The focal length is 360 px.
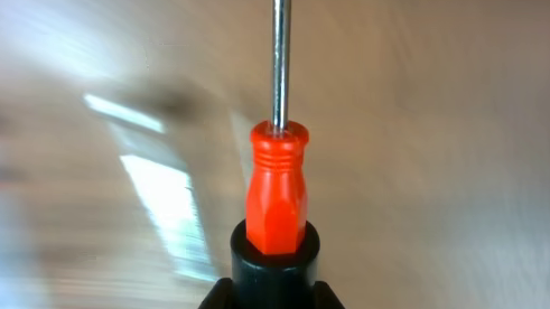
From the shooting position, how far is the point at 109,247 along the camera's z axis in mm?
237

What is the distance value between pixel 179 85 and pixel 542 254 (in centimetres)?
21.7

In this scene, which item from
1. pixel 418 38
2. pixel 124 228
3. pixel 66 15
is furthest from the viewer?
pixel 124 228

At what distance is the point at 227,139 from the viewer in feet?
0.67

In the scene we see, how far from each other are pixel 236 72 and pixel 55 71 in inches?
4.29

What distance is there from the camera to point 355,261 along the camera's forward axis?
212 millimetres

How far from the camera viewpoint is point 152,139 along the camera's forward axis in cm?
21.2

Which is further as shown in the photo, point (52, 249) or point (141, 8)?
point (52, 249)

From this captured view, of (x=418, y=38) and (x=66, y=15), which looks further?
(x=66, y=15)

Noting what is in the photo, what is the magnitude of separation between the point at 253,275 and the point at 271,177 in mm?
21

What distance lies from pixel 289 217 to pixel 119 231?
0.19m

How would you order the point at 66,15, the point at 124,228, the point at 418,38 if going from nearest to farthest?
the point at 418,38 < the point at 66,15 < the point at 124,228

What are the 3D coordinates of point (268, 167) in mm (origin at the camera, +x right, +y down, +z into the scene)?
(-1, 3, 73)

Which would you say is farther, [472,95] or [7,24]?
[7,24]

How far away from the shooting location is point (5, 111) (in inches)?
8.76

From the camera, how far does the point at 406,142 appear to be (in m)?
0.19

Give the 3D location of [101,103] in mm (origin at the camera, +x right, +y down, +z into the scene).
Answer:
(-101, -30, 211)

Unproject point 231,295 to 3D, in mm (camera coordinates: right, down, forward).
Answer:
(-10, 32, 81)

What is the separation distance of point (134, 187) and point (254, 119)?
0.288 feet

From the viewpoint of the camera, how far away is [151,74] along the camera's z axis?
0.20 meters

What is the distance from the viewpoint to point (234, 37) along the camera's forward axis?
0.19 meters

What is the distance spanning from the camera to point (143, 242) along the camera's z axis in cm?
23.2

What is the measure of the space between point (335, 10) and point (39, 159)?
0.20 m
